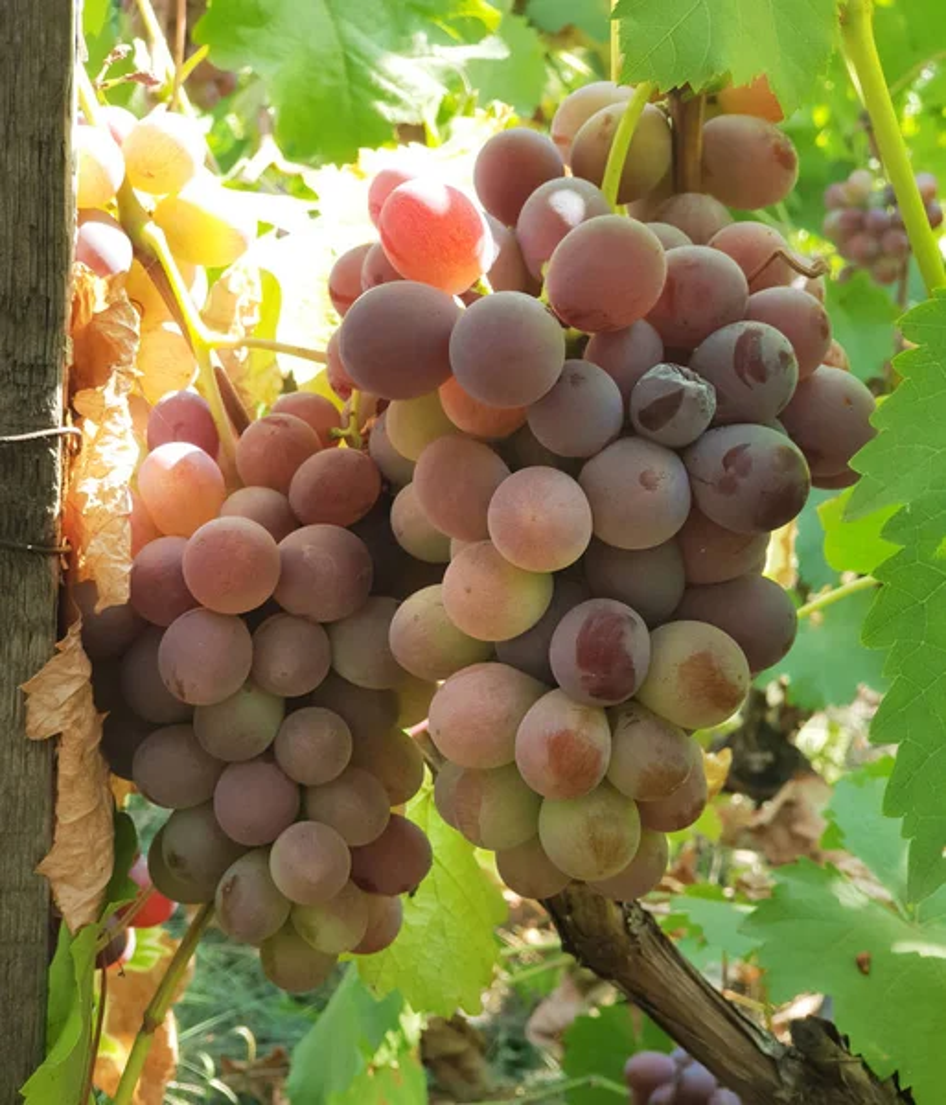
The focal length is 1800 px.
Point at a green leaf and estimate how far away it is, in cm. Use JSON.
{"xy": [442, 927], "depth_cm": 51.5}
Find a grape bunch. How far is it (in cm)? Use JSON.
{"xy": [588, 470], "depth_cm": 36.6}
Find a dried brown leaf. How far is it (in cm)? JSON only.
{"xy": [74, 783], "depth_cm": 40.0}
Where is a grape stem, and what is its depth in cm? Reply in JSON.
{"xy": [624, 142], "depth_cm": 39.1}
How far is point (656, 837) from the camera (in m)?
0.39
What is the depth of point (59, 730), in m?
0.39
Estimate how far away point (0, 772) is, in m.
0.39
